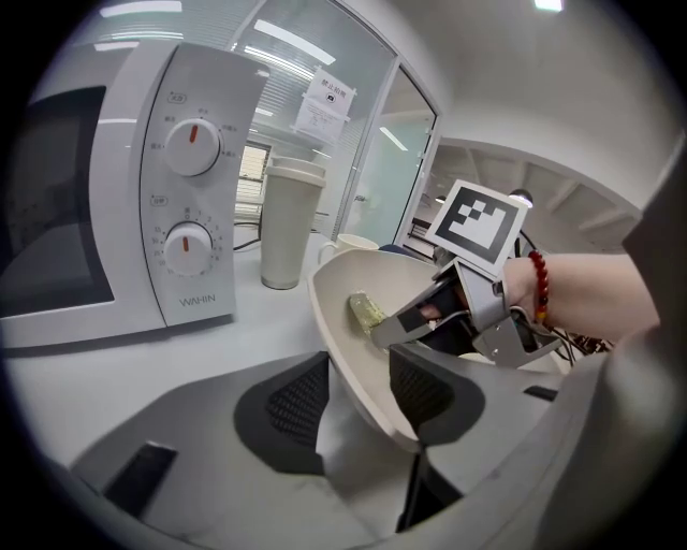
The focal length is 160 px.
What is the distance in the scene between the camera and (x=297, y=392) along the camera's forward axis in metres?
0.07

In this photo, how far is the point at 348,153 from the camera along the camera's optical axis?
1.09 meters

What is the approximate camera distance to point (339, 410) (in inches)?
4.50

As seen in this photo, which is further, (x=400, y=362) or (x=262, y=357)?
(x=262, y=357)

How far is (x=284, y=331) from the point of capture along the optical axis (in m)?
0.18

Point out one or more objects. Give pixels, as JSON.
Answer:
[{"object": "stiff pan", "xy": [336, 323]}]

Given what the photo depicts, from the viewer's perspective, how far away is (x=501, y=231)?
8.7cm

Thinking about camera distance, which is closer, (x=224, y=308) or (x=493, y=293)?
(x=493, y=293)

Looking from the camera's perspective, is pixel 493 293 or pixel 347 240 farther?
pixel 347 240

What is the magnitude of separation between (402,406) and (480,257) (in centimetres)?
11.2

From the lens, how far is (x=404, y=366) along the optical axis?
0.285 feet

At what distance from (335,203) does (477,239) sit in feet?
4.30

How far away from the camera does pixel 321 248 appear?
11.03 inches

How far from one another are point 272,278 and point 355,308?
14.0 centimetres

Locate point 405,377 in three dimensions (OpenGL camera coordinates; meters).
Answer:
(0.032, -0.064, -0.085)

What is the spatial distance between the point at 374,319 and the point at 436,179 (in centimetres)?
486.3

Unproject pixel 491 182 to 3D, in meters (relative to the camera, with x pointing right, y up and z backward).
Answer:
(3.181, 2.050, -2.764)

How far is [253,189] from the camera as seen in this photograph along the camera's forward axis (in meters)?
0.85
